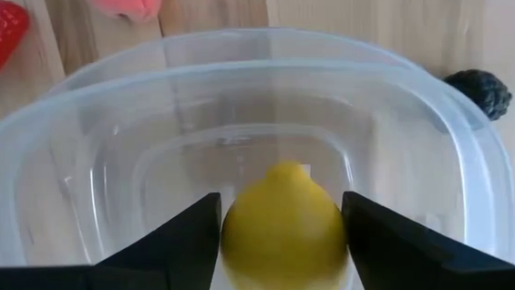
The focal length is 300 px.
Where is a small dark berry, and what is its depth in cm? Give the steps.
Position in the image: (479, 92)
Endpoints: (461, 71), (507, 110)
Apparent size = sqrt((507 - 461)**2 + (110 - 71)**2) = 60 px
Real size ~ 2.3 cm
Depth = focal length * real size / apparent size = 300 * 2.3 / 60 = 11.5 cm
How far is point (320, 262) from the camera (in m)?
0.085
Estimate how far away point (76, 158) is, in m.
0.135
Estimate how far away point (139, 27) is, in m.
0.118
